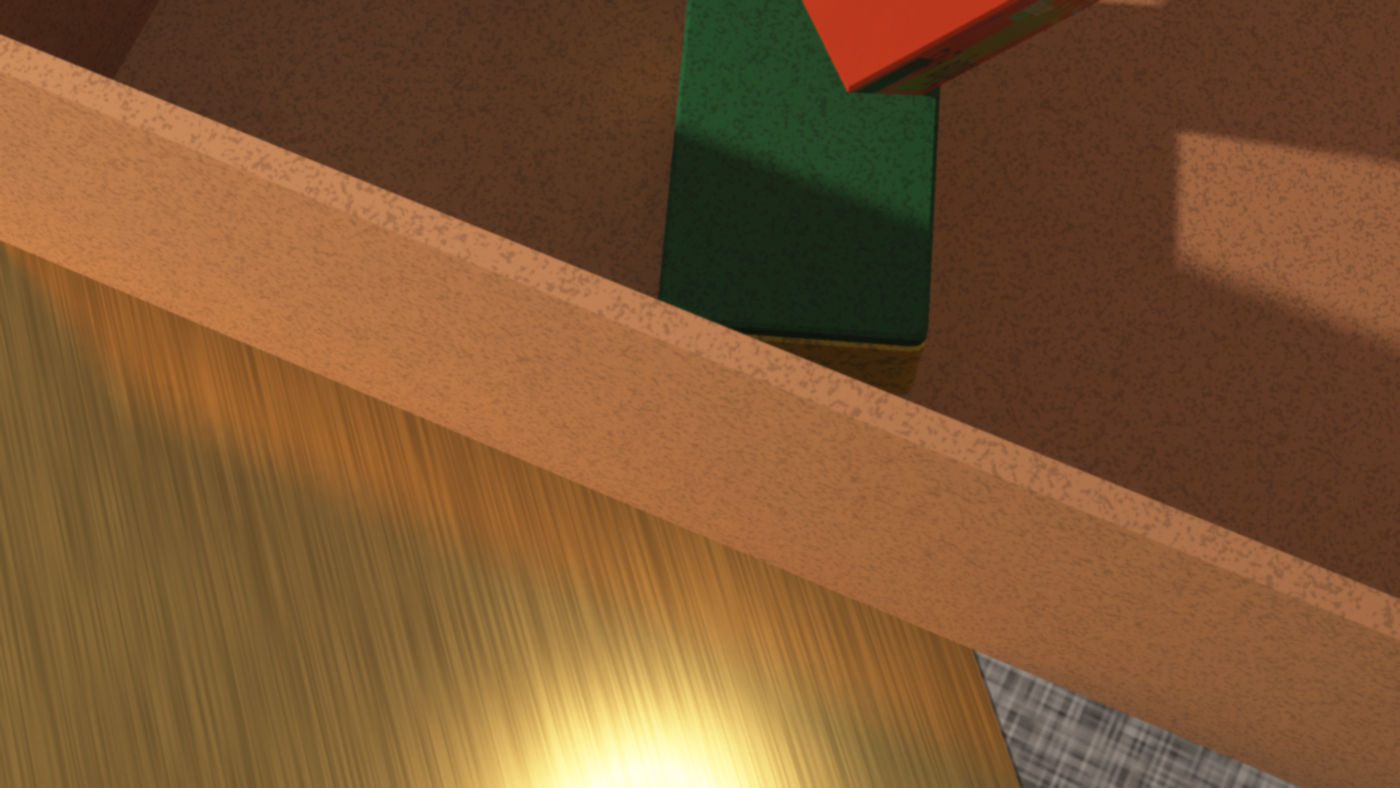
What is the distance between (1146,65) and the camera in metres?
0.466

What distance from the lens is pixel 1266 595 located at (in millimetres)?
309

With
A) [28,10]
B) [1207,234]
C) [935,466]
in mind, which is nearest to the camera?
[935,466]

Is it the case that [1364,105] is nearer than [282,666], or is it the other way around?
[282,666]

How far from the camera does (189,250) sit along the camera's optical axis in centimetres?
39.5

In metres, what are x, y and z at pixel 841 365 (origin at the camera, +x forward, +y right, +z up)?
(0.423, 0.031, 0.006)

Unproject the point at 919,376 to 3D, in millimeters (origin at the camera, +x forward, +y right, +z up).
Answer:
(441, 50, 4)

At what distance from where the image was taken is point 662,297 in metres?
0.407

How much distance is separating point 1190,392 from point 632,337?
16.8cm

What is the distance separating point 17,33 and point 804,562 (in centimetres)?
20.7

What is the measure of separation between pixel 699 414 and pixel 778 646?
9.3cm

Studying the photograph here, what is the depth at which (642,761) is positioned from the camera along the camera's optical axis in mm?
417

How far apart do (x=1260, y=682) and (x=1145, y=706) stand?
5.3 centimetres

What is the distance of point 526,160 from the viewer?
1.509ft

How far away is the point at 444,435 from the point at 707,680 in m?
0.083

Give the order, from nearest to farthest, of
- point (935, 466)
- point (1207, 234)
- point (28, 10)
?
point (935, 466) → point (28, 10) → point (1207, 234)

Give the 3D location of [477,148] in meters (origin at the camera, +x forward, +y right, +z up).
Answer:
(0.461, -0.053, 0.059)

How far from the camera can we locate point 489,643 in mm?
426

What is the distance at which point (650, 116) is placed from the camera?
0.463 meters

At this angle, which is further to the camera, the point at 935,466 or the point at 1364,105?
the point at 1364,105

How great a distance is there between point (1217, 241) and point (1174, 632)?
0.438 ft

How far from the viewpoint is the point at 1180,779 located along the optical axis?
41.4cm
